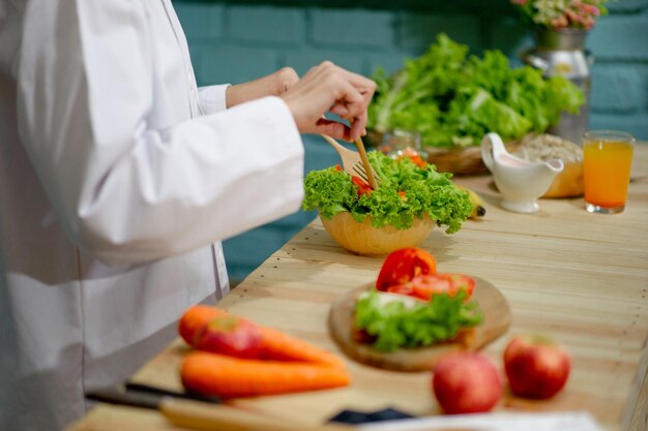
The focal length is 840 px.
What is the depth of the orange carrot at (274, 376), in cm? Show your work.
Opposite edges: (179, 367), (348, 384)
Real size ~ 20.2 cm
Size in pixels = sqrt((348 - 179)**2 + (384 - 367)**2) = 170 px
Depth = focal length * real size / size in pixels = 840 * 20.2 / 170 = 99.8 cm
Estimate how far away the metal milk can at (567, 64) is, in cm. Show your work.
Opposite edges: (578, 28), (570, 140)
Real size ~ 31.2 cm
Size in pixels = sqrt((578 - 570)**2 + (140 - 28)**2) = 112 px
Depth = focal length * real size / size in pixels = 840 * 31.2 / 112 = 234.0 cm
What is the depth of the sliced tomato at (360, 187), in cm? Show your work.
Opposite edges: (351, 176), (369, 196)
Real size ~ 4.9 cm
Size in pixels = sqrt((369 - 351)**2 + (196 - 176)**2) = 27 px
Depth = focal length * real size / size in pixels = 840 * 4.9 / 27 = 152.4 cm
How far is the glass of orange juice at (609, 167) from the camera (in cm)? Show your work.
Opposite edges: (608, 130), (604, 213)
Real size ~ 18.3 cm
Size in pixels = sqrt((608 - 604)**2 + (213 - 130)**2) = 83 px
Depth = focal length * real size / size in pixels = 840 * 18.3 / 83 = 185.2 cm
